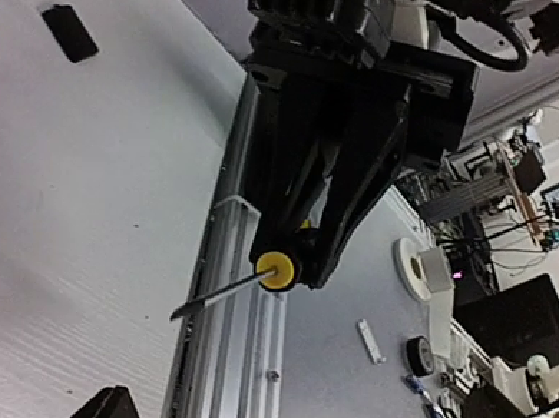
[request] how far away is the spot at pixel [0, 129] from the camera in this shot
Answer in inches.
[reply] 12
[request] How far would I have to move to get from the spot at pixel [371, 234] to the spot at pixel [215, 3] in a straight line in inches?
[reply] 16
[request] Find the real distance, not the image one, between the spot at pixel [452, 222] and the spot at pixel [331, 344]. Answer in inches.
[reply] 122
